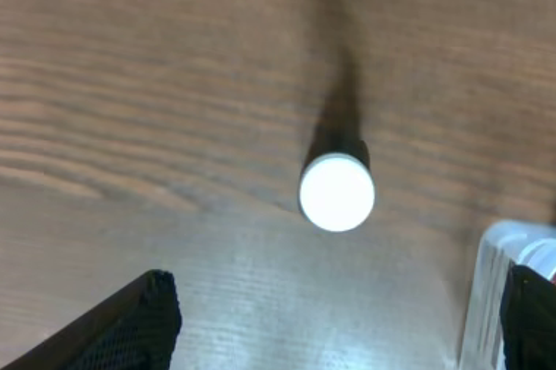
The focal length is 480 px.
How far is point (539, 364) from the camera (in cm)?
8.0
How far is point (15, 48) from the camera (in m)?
0.297
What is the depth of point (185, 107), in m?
0.298
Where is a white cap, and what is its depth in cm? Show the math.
Pixel: (335, 186)
Edge pixels: (337, 154), (337, 231)
Size in the image = 231 - 154 = 77 px
Physical size ≈ 3.1 cm
Depth = focal length · physical size / size in the image = 480 · 3.1 / 77 = 19.3 cm
